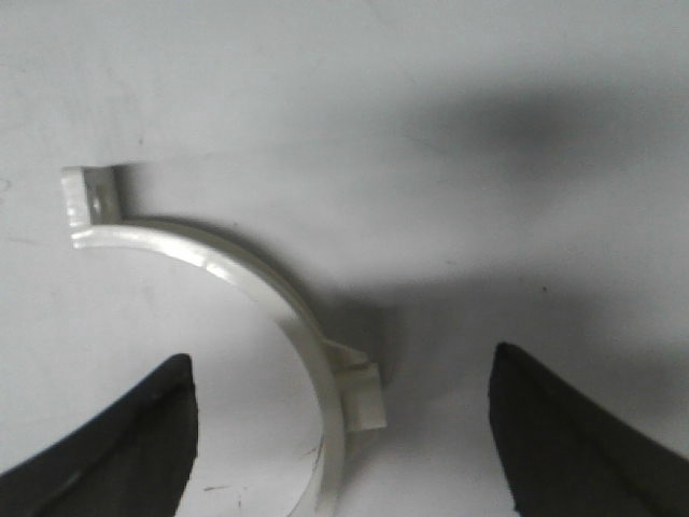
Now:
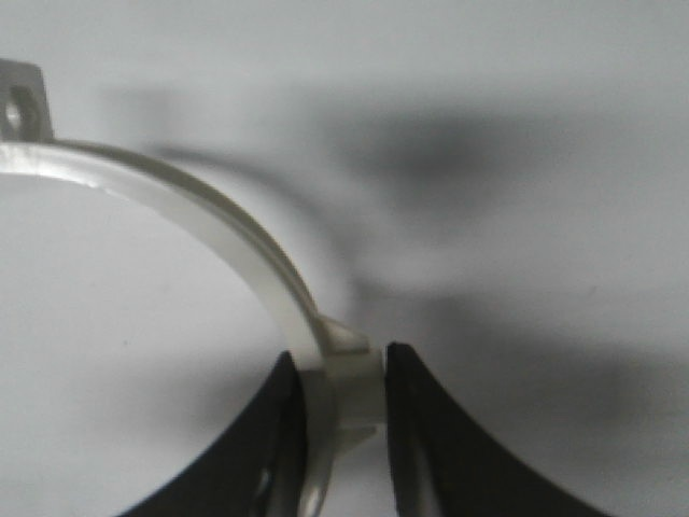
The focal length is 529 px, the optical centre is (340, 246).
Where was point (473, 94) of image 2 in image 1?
out of view
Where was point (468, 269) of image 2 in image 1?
out of view
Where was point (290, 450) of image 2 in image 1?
on the gripper
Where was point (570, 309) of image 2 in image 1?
out of view
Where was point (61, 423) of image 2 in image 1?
out of view
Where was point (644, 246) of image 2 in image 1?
out of view
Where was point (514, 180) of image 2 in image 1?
out of view
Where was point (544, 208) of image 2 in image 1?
out of view
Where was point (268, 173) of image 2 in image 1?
out of view
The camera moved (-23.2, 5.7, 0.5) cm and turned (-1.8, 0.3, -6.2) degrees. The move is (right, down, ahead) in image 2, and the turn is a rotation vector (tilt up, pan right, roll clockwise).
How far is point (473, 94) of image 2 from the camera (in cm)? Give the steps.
Match in image 1: out of view, so can't triangulate
Depth by eye ≈ 15.3 cm
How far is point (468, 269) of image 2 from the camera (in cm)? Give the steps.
Match in image 1: out of view, so can't triangulate
Depth by eye ≈ 15.9 cm
